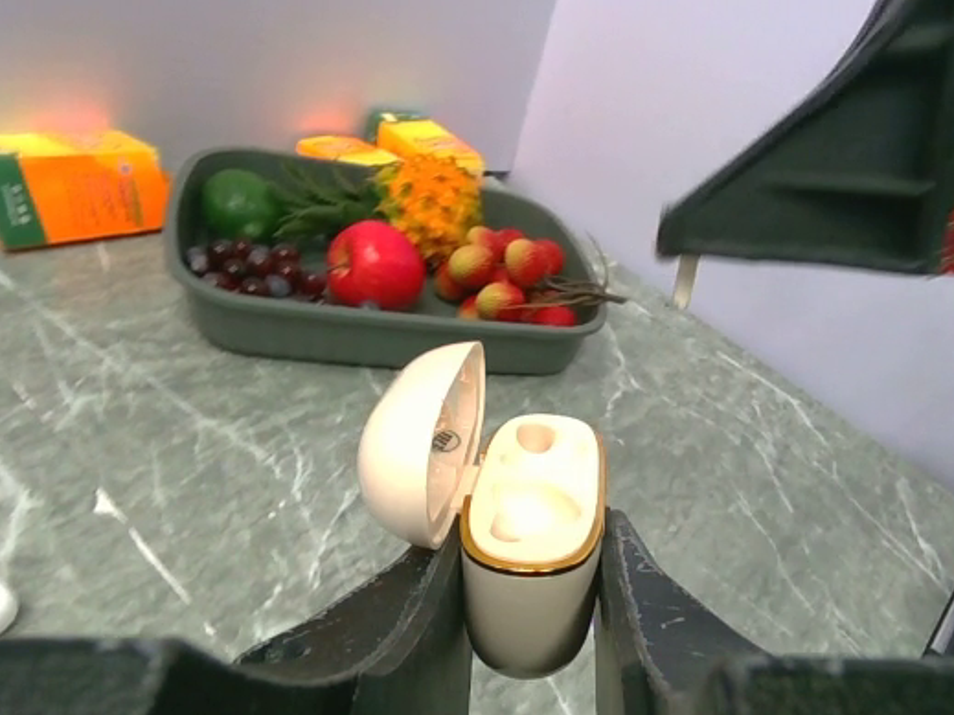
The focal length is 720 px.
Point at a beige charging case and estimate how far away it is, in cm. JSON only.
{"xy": [526, 497], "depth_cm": 12.2}
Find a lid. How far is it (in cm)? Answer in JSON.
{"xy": [420, 440], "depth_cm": 10.5}
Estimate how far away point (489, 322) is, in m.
0.560
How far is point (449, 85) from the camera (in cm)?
83.2
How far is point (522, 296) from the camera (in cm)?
61.2
